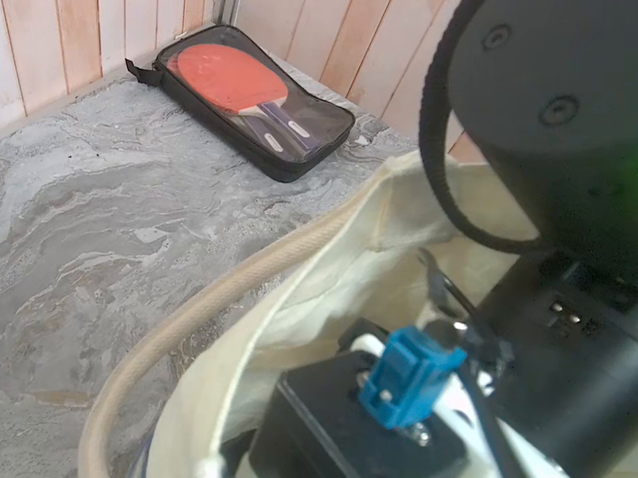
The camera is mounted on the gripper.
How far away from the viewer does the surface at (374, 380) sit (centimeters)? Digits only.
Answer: 11.2
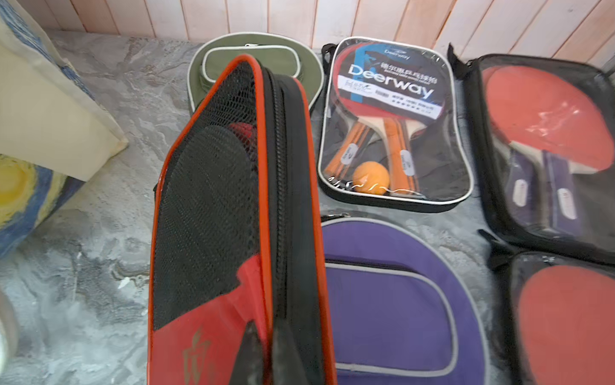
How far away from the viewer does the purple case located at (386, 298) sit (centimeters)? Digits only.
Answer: 29.4
